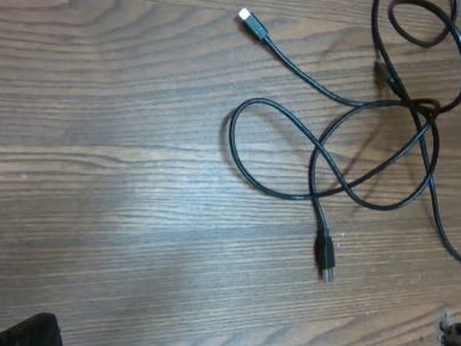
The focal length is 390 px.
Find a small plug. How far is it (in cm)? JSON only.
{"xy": [253, 25], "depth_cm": 34.2}
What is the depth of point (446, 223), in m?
0.407
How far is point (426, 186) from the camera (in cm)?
40.4
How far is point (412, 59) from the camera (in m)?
0.402
